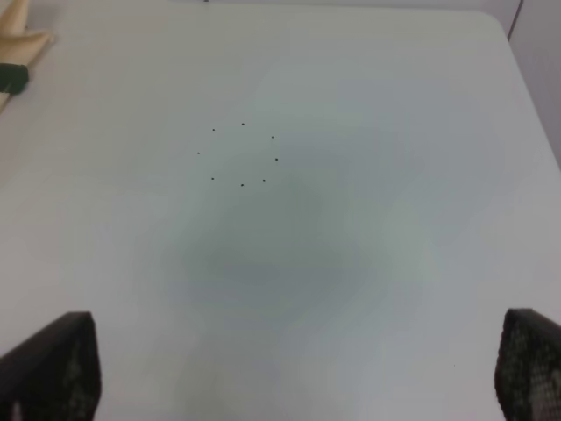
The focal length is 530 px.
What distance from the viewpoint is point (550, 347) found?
0.324 feet

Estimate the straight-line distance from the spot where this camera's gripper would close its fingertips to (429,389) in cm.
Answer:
27.7

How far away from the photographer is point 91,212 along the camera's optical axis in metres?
0.47

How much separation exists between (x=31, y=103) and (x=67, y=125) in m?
0.06

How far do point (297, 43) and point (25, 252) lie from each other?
0.38m

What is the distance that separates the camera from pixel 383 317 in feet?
1.30

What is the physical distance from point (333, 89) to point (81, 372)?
49.9 centimetres

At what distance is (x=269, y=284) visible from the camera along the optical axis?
1.370ft

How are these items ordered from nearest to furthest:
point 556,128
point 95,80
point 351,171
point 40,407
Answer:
1. point 40,407
2. point 351,171
3. point 95,80
4. point 556,128

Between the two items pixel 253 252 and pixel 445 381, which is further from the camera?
pixel 253 252

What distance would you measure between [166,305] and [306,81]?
0.30 m

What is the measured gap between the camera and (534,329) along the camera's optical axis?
10.5 cm

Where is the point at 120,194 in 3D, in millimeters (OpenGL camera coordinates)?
(-144, 18, -483)

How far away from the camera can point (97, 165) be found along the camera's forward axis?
1.665 ft

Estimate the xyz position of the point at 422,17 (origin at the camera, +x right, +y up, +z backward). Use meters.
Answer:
(0.175, 0.239, -0.650)

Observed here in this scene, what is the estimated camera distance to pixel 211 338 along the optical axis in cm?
39.0

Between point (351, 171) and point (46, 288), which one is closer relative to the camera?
point (46, 288)

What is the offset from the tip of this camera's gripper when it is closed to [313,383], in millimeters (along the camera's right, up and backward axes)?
(19, -87, -247)

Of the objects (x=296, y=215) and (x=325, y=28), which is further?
(x=325, y=28)

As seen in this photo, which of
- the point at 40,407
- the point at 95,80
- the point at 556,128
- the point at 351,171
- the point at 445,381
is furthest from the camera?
the point at 556,128

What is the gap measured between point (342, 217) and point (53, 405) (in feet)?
1.23

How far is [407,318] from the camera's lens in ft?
1.30

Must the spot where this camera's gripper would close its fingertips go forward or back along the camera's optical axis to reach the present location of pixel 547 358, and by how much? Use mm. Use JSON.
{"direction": "back", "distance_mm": 20}

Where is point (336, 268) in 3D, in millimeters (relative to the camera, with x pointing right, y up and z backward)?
(47, -44, -426)

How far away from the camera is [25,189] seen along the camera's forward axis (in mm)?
488

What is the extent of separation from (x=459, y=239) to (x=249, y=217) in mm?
178

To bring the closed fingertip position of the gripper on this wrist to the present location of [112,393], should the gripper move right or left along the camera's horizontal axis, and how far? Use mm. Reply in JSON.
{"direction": "left", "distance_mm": 119}
